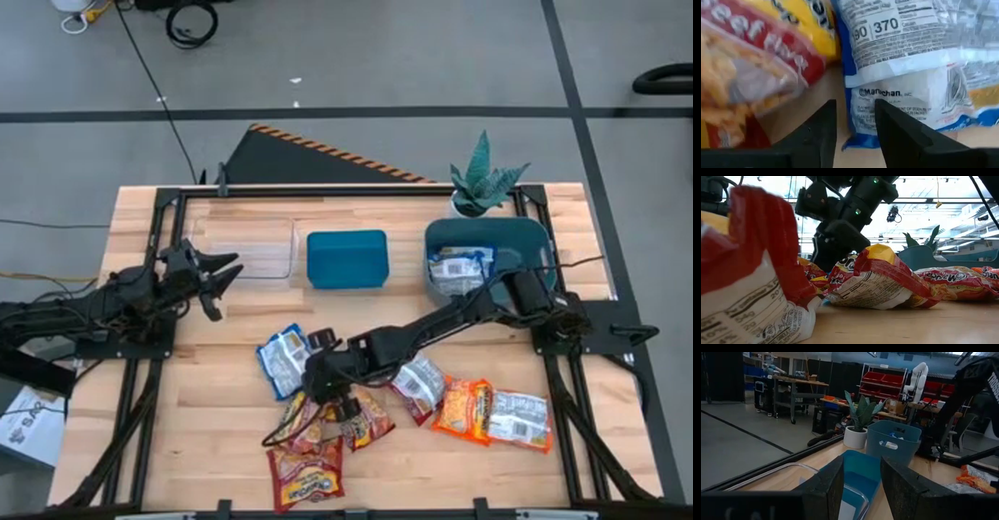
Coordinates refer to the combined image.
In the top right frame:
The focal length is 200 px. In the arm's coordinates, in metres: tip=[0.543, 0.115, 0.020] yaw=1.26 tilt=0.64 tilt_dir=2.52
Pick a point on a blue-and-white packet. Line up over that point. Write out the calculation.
Blue-and-white packet: at (932, 48)
Where the gripper would land: (858, 106)
Error right in the image ~ 0.034 m
Error up in the image ~ 0.029 m
Image right, in the arm's axes = (cos(yaw), sin(yaw)) = (cos(1.26), sin(1.26)) = (0.306, 0.952)
Image up, in the arm's axes = (-sin(yaw), cos(yaw)) = (-0.952, 0.306)
Move = error right * image right + error up * image up = 0.034 * (0.306, 0.952) + 0.029 * (-0.952, 0.306) = (-0.017, 0.041) m
New position = tip + move = (0.543, 0.115) + (-0.017, 0.041) = (0.526, 0.156) m
Distance to move = sqrt((-0.017)**2 + 0.041**2) = 0.044 m
Lined up already (within 0.02 m)? 0.044 >= 0.02, so no
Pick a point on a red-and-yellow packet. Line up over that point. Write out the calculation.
Red-and-yellow packet: at (726, 53)
Where the gripper would land: (858, 106)
Error right in the image ~ -0.060 m
Error up in the image ~ 0.016 m
Image right, in the arm's axes = (cos(yaw), sin(yaw)) = (cos(1.26), sin(1.26)) = (0.306, 0.952)
Image up, in the arm's axes = (-sin(yaw), cos(yaw)) = (-0.952, 0.306)
Move = error right * image right + error up * image up = -0.060 * (0.306, 0.952) + 0.016 * (-0.952, 0.306) = (-0.034, -0.052) m
New position = tip + move = (0.543, 0.115) + (-0.034, -0.052) = (0.509, 0.063) m
Distance to move = sqrt((-0.034)**2 + (-0.052)**2) = 0.062 m
Lined up already (within 0.02 m)? 0.062 >= 0.02, so no
